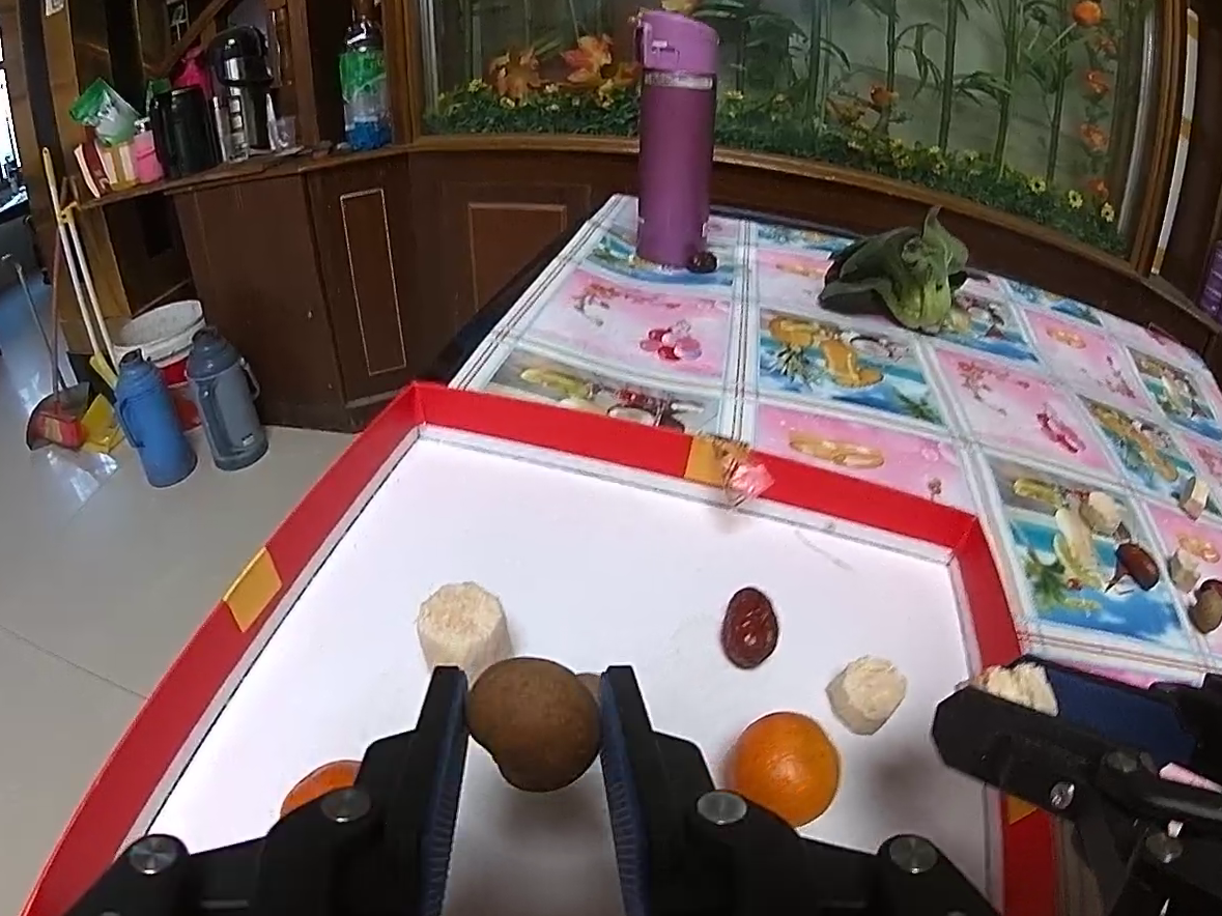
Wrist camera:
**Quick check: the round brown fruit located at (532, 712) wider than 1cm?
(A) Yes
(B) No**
A

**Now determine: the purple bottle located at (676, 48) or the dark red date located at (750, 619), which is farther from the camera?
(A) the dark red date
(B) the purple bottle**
B

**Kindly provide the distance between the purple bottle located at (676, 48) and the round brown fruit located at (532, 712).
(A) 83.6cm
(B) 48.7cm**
B

